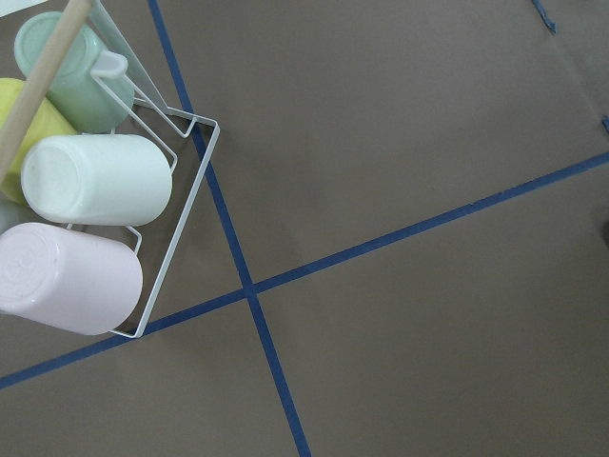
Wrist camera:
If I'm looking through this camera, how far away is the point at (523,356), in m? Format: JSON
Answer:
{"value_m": 0.405}
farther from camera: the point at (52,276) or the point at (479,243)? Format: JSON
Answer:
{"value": "point at (479,243)"}
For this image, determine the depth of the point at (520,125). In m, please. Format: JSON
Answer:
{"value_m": 0.456}
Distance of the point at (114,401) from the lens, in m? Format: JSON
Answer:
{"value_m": 0.405}
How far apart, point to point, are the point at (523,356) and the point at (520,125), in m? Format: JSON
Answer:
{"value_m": 0.231}
